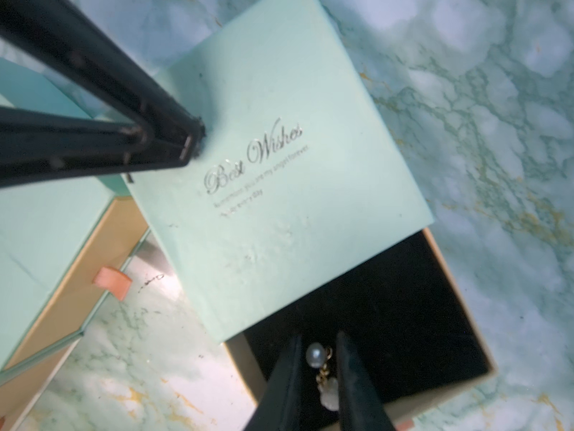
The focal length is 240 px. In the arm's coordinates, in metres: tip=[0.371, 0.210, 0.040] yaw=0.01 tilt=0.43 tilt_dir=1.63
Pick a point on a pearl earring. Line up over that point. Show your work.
Pearl earring: at (315, 352)
Going straight down, the gripper lands at: (313, 348)
Gap right in the picture ~ 0.001 m
Gap up in the picture ~ -0.001 m
Picture right, in the arm's axes = (cos(yaw), sin(yaw)) = (cos(0.01), sin(0.01)) = (1.000, 0.010)
Picture up, in the arm's axes = (-sin(yaw), cos(yaw)) = (-0.010, 1.000)
Move = gap right * picture right + gap up * picture up = 0.001 * (1.000, 0.010) + (-0.001) * (-0.010, 1.000) = (0.001, -0.001) m
Target = tip + move = (0.371, 0.210) + (0.001, -0.001) = (0.372, 0.209) m
Distance to move = sqrt(0.001**2 + (-0.001)**2) = 0.001 m
Lined up before moving (within 0.02 m)? 0.001 < 0.02, so yes
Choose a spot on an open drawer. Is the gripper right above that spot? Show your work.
Open drawer: at (419, 316)
Going straight down, the gripper lands at: (313, 348)
Gap right in the picture ~ 0.039 m
Gap up in the picture ~ 0.015 m
Picture right, in the arm's axes = (cos(yaw), sin(yaw)) = (cos(0.01), sin(0.01)) = (1.000, 0.010)
Picture up, in the arm's axes = (-sin(yaw), cos(yaw)) = (-0.010, 1.000)
Move = gap right * picture right + gap up * picture up = 0.039 * (1.000, 0.010) + 0.015 * (-0.010, 1.000) = (0.039, 0.015) m
Target = tip + move = (0.371, 0.210) + (0.039, 0.015) = (0.410, 0.225) m
Distance to move = sqrt(0.039**2 + 0.015**2) = 0.042 m
Lined up (within 0.02 m)? 0.042 >= 0.02, so no
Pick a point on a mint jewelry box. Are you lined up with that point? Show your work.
Mint jewelry box: at (270, 209)
Going straight down, the gripper lands at: (313, 348)
Gap right in the picture ~ -0.015 m
Gap up in the picture ~ 0.051 m
Picture right, in the arm's axes = (cos(yaw), sin(yaw)) = (cos(0.01), sin(0.01)) = (1.000, 0.010)
Picture up, in the arm's axes = (-sin(yaw), cos(yaw)) = (-0.010, 1.000)
Move = gap right * picture right + gap up * picture up = -0.015 * (1.000, 0.010) + 0.051 * (-0.010, 1.000) = (-0.016, 0.051) m
Target = tip + move = (0.371, 0.210) + (-0.016, 0.051) = (0.355, 0.261) m
Distance to move = sqrt((-0.016)**2 + 0.051**2) = 0.053 m
Lined up (within 0.02 m)? 0.053 >= 0.02, so no
